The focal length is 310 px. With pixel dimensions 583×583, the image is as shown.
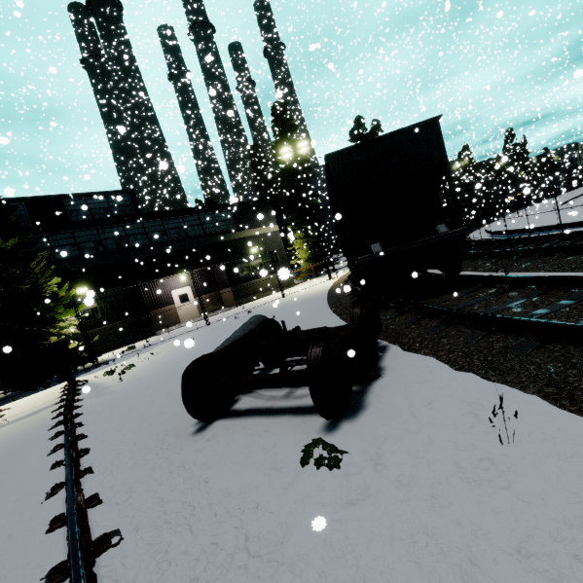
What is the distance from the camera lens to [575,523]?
1.82m

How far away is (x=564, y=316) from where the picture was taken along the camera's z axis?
4.48 meters

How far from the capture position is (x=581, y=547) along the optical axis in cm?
169

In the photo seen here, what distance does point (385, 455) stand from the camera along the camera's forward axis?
286 cm

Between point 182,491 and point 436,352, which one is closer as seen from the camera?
point 182,491

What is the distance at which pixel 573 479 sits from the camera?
209 cm

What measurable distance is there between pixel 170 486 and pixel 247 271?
2188cm

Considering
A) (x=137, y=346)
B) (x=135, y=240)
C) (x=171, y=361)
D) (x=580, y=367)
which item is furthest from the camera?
(x=135, y=240)

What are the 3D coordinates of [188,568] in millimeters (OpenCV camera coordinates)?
(-731, 1965, 2197)

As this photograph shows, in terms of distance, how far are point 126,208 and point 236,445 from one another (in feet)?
76.8

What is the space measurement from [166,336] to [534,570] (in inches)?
724

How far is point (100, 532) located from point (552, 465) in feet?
12.3

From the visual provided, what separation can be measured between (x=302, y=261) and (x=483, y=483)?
25.9 meters

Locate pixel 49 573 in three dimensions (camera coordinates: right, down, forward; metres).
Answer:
(-1.89, 2.21, 2.44)

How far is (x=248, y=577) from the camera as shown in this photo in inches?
80.5

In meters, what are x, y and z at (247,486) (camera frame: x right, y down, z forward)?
(-0.43, 1.89, 3.01)

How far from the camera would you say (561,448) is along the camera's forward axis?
7.78ft

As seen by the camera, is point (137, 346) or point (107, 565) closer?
point (107, 565)

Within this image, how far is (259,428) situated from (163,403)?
3.11 m

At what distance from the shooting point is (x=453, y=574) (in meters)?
1.74

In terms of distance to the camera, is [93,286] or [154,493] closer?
[154,493]

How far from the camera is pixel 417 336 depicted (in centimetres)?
559

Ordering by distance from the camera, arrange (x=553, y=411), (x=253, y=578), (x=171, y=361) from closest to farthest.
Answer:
(x=253, y=578)
(x=553, y=411)
(x=171, y=361)
